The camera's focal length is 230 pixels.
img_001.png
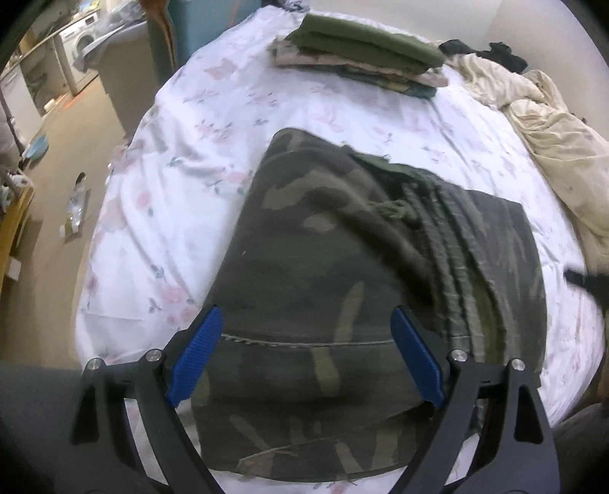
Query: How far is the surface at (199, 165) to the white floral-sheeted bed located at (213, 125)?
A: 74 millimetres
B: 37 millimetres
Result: A
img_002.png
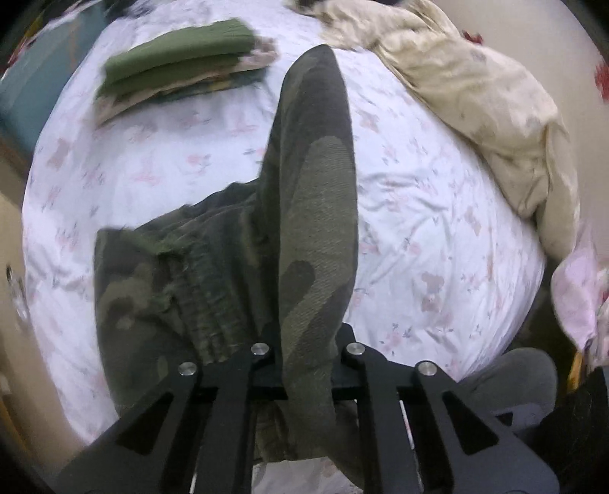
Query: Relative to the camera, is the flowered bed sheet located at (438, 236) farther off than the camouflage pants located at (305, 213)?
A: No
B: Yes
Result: B
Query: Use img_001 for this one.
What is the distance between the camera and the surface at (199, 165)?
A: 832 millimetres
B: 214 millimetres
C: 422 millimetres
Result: B
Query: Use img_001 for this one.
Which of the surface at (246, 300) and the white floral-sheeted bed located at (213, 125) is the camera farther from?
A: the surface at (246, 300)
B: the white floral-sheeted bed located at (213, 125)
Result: B
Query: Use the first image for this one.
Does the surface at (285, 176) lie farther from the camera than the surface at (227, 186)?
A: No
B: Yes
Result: A
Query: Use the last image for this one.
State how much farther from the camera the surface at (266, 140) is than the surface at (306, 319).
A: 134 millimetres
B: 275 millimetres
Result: B
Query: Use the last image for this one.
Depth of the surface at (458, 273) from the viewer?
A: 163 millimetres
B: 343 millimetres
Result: B
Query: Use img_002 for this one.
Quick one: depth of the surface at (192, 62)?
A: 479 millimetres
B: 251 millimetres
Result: B
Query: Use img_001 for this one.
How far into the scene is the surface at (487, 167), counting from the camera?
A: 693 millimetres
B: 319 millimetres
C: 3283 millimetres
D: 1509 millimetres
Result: B
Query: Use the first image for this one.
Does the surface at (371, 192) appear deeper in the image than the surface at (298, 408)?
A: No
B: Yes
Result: B
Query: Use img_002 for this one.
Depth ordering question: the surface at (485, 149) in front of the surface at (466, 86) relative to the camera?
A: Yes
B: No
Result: B
